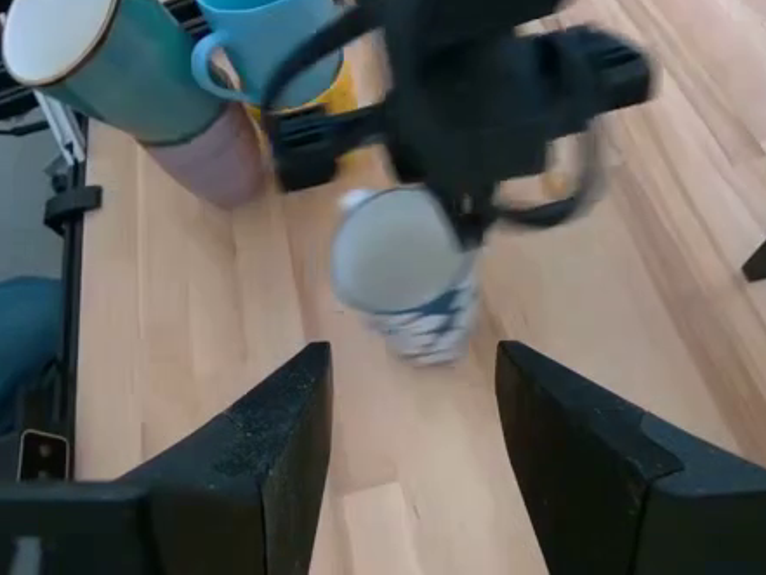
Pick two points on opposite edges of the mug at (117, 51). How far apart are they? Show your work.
True span: about 8.4 cm
Edge pixels: (66, 103), (162, 7)
Apparent span = sqrt((162 - 66)^2 + (103 - 7)^2) = 136 px
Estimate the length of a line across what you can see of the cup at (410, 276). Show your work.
True span: about 8.0 cm
Edge pixels: (332, 276), (473, 276)
Apparent span = 473 - 332 = 141 px
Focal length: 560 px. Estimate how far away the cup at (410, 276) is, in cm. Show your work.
Depth = focal length * true span / apparent span = 560 * 8.0 / 141 = 31.8 cm
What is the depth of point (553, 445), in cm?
8.1
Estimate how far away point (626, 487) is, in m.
0.06
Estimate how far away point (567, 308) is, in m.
0.40
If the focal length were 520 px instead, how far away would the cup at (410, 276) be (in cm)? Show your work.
Depth = focal length * true span / apparent span = 520 * 8.0 / 141 = 29.5 cm
